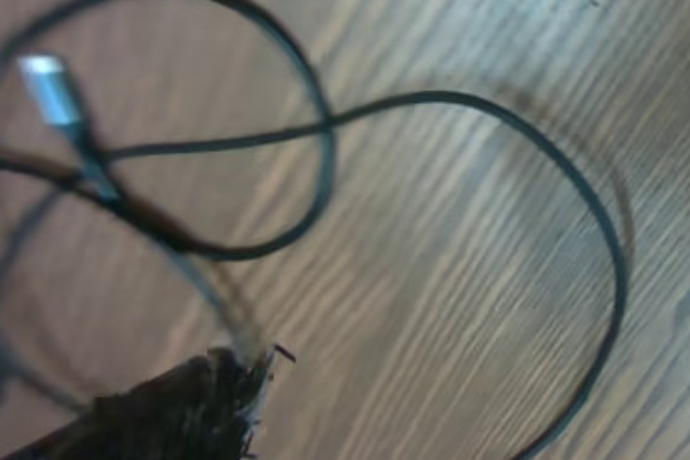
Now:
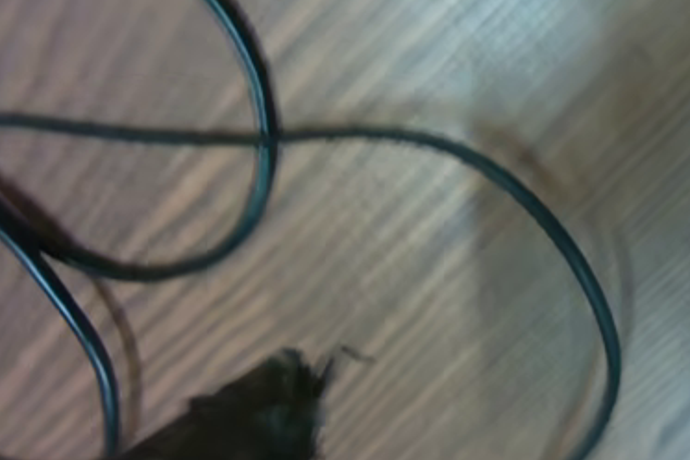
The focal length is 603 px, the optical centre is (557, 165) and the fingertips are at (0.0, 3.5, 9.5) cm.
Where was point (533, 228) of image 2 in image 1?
[541, 154]
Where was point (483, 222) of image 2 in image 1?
[500, 159]
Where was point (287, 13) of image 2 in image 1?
[324, 27]
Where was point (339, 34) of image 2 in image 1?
[365, 35]
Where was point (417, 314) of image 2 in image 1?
[462, 249]
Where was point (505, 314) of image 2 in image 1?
[533, 234]
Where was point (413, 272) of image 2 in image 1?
[453, 214]
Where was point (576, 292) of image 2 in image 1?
[582, 204]
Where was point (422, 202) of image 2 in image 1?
[450, 153]
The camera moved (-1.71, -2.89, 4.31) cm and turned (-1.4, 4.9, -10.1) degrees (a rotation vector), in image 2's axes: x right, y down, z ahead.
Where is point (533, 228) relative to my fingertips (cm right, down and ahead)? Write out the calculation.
Same point in image 1: (541, 154)
Lens distortion: small
With the camera's turn undone = (541, 154) rotated by (1.4, -4.9, 10.1) degrees = (493, 132)
Disparity in y = 132 − 228 = -96 px
Pixels from centre = 132 − 165 = -33 px
Depth = (focal length × move down − pixels from centre × move ahead) ÷ disparity = (603 × (-2.89) − (-33) × 4.31) ÷ (-96) = (-1742.67 − (-142.23)) ÷ (-96) = -1600.44 ÷ (-96) = 16.7 cm
Right of the camera = (x − centre x) × depth ÷ focal length = (533 − 557) × 16.7 ÷ 603 = -0.7 cm
Down from the camera = (y − centre y) × depth ÷ focal length = (228 − 165) × 16.7 ÷ 603 = 1.7 cm
Offset = (right, down, depth) − fingertips = (-0.7, 1.7, 16.7) − (0.0, 3.5, 9.5) = (-0.7, -1.8, 7.2) cm
Between the fingers? no
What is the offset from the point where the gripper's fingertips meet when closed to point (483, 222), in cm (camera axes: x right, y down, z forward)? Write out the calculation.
Same point in image 1: (500, 159)
Lens distortion: small
With the camera's turn undone = (500, 159) rotated by (1.4, -4.9, 10.1) degrees = (451, 130)
Disparity in y = 130 − 222 = -92 px
Pixels from centre = 130 − 165 = -35 px
Depth = (focal length × move down − pixels from centre × move ahead) ÷ disparity = (603 × (-2.89) − (-35) × 4.31) ÷ (-92) = (-1742.67 − (-150.85)) ÷ (-92) = -1591.82 ÷ (-92) = 17.3 cm
Right of the camera = (x − centre x) × depth ÷ focal length = (483 − 557) × 17.3 ÷ 603 = -2.1 cm
Down from the camera = (y − centre y) × depth ÷ focal length = (222 − 165) × 17.3 ÷ 603 = 1.6 cm
Offset = (right, down, depth) − fingertips = (-2.1, 1.6, 17.3) − (0.0, 3.5, 9.5) = (-2.1, -1.9, 7.8) cm
Between the fingers? no
